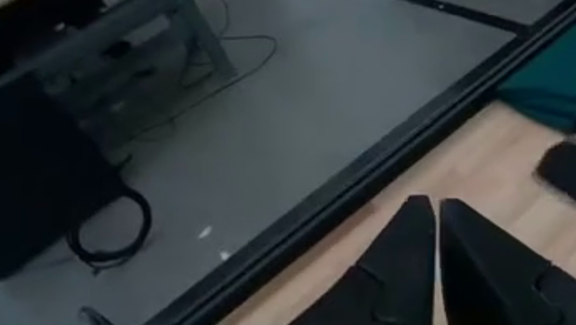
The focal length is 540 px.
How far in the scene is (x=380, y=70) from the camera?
98.57 inches

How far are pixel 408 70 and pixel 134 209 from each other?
1335 millimetres

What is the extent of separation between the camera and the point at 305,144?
7.568ft

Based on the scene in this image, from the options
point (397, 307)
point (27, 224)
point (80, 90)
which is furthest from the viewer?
point (80, 90)

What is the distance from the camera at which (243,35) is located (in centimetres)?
343.8

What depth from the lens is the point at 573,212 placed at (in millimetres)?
421

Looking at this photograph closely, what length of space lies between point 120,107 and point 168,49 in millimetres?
439

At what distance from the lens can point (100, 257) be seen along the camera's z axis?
7.314 ft

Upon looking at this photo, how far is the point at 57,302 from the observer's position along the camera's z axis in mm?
2215

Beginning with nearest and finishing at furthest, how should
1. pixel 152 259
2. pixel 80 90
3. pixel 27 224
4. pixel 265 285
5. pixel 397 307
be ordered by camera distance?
pixel 397 307
pixel 265 285
pixel 152 259
pixel 27 224
pixel 80 90

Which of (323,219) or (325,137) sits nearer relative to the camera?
(323,219)

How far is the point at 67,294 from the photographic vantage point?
2.234 m

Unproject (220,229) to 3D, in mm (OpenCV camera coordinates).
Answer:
(-243, 248, 2125)

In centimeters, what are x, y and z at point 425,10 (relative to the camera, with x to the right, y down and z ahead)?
(72.9, -80.9, 276.6)

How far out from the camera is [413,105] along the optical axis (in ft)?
7.190

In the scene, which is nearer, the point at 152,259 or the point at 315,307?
the point at 315,307

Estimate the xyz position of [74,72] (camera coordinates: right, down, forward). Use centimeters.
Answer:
(-114.2, -49.5, 314.7)

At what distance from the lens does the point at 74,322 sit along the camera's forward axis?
2.093 m

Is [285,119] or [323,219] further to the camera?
[285,119]

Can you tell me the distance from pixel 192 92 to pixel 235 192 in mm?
1060

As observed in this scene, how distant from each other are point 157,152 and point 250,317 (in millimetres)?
2362

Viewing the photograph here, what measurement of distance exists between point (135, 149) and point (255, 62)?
0.785 m

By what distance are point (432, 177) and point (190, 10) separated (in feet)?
8.720
